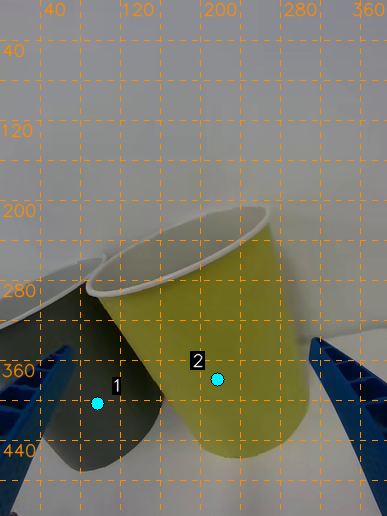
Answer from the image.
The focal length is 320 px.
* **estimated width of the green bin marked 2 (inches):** 7
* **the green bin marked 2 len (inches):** 11
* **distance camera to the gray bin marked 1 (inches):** 15
